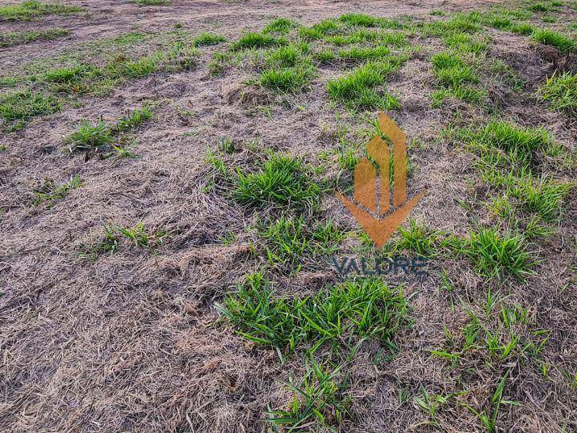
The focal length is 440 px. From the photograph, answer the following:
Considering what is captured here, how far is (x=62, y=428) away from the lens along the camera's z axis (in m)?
1.54

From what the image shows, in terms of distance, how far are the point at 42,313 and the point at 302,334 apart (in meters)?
1.03

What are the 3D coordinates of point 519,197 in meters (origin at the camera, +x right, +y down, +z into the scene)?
(1.25, -0.11, 2.20)

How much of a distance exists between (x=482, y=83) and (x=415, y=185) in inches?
64.3

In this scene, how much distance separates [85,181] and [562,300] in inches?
99.1

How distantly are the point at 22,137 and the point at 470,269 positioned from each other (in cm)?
296

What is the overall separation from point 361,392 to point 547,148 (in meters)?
2.04

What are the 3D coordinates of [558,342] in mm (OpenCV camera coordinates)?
(1006, 460, 1558)

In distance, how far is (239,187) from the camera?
8.00ft

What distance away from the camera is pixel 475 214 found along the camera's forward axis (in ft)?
7.00

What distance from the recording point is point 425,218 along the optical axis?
213 centimetres

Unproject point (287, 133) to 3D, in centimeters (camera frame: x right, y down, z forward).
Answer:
(2, -58, 293)

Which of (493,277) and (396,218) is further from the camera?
(396,218)

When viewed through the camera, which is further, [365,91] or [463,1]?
[463,1]

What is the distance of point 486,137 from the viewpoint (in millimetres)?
2680

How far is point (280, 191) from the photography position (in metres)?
2.41

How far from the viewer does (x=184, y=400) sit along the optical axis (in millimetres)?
1565

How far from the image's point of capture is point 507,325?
1.63m

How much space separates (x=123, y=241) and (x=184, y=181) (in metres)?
0.51

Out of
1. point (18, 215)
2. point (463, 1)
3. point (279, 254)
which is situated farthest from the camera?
point (463, 1)

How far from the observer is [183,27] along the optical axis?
214 inches

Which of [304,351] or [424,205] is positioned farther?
[424,205]

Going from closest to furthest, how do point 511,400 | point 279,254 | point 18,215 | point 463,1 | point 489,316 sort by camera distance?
1. point 511,400
2. point 489,316
3. point 279,254
4. point 18,215
5. point 463,1
